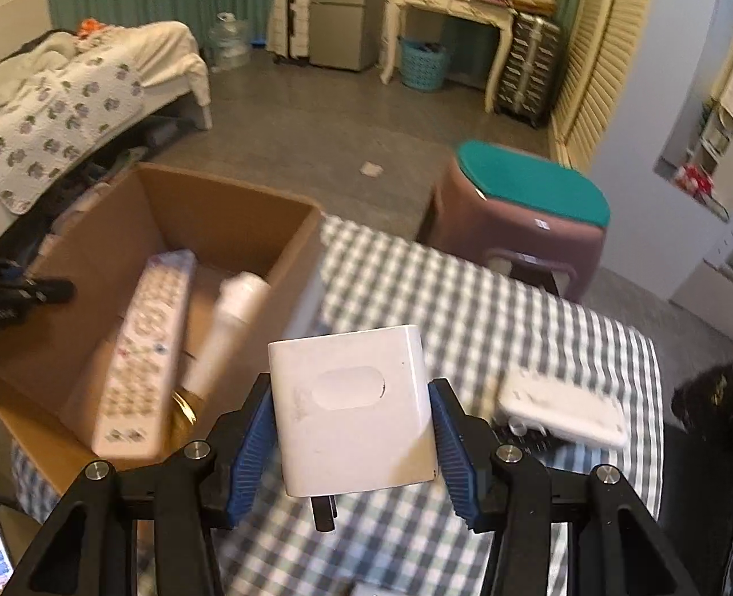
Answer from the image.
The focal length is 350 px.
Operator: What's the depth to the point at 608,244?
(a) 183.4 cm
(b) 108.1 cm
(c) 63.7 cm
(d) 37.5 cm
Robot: (b)
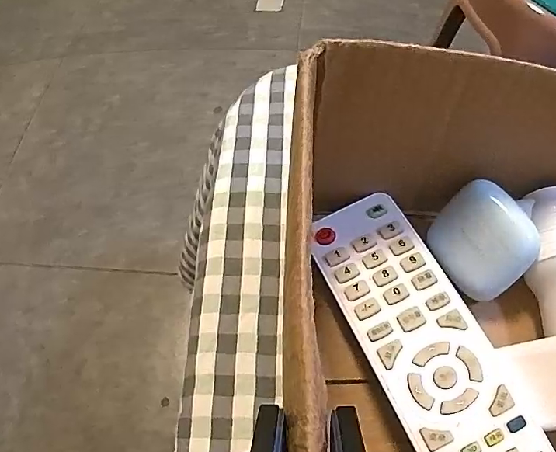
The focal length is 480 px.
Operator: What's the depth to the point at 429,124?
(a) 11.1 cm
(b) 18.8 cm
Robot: (b)
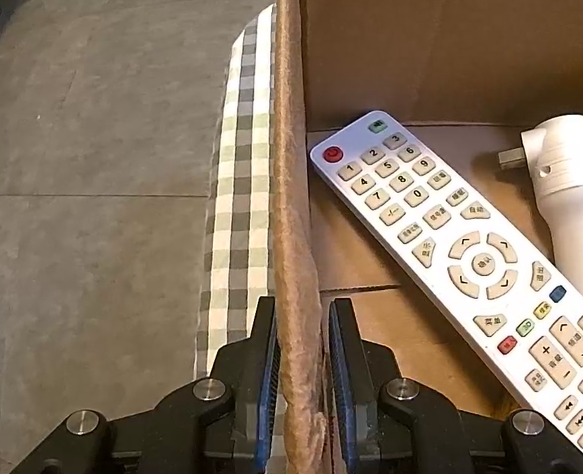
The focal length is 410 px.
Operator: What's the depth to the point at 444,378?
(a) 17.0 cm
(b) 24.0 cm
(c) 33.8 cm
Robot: (a)
